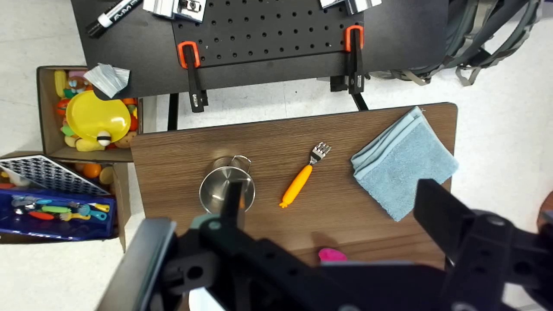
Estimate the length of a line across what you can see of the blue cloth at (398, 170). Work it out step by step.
Real size ≈ 16.4 cm
Edge pixels: (369, 194), (438, 138)
Size in the image = √((438 - 369)² + (194 - 138)²) = 89 px
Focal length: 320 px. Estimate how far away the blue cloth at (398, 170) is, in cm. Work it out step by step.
Distance = focal length × real size / size in the image = 320 × 16.4 / 89 = 59.0 cm
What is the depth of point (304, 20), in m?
0.51
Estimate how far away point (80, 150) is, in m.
1.06
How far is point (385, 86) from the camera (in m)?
1.34
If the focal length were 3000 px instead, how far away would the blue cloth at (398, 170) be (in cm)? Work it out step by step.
Distance = focal length × real size / size in the image = 3000 × 16.4 / 89 = 552.8 cm
